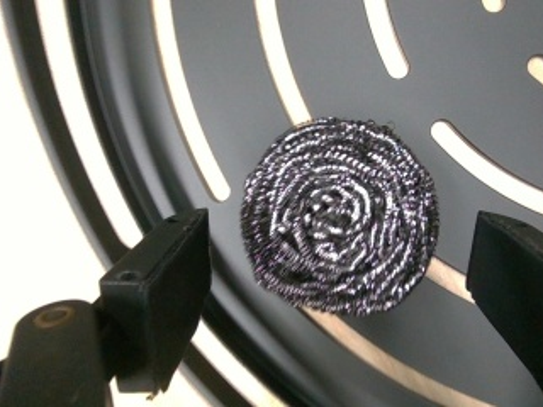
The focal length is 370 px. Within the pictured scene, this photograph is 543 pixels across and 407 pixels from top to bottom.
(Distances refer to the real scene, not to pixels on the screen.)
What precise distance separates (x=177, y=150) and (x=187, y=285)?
0.076 meters

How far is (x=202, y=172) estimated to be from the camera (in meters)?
0.147

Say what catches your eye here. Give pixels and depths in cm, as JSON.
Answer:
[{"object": "tray floor", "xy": [455, 58], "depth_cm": 13.0}, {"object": "steel wool scrubber", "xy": [338, 214], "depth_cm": 10.3}]

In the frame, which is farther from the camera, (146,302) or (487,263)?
(487,263)

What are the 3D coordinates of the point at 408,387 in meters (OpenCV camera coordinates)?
(0.053, 0.072, 0.139)

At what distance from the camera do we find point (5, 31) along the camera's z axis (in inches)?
6.20

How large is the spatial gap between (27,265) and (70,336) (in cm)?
12.5

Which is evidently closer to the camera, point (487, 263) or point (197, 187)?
point (487, 263)

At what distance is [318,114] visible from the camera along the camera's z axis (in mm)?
139

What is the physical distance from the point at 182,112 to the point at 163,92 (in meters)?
0.011

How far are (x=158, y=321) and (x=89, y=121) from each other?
113 millimetres

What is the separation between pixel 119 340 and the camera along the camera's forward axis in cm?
6.8

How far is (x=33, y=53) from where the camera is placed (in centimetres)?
15.6

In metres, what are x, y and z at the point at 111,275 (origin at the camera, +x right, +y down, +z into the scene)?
(-0.029, 0.013, 0.069)

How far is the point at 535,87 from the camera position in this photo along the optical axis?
0.411 ft

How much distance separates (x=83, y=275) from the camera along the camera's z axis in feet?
0.520

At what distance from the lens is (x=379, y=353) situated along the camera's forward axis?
0.459 ft

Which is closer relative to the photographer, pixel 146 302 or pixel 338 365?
pixel 146 302
